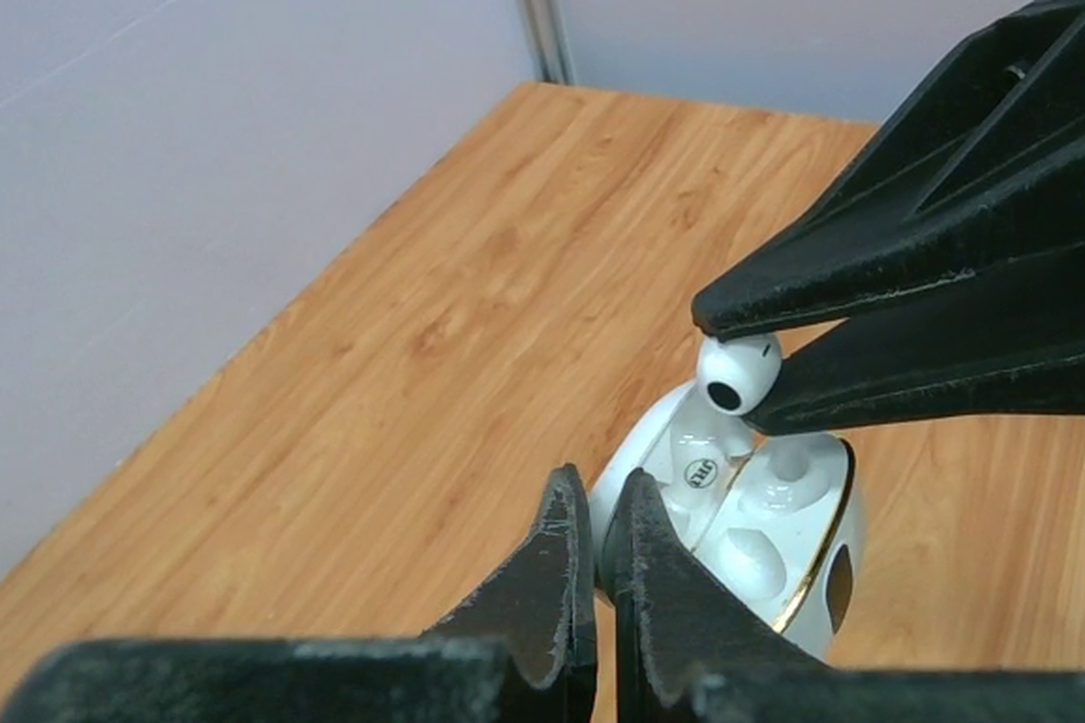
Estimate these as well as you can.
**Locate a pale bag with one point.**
I can't tell, because I don't see any pale bag.

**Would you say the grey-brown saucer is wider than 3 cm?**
I can't tell, because I don't see any grey-brown saucer.

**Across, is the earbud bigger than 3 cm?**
nope

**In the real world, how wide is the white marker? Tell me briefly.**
I can't find the white marker in this picture.

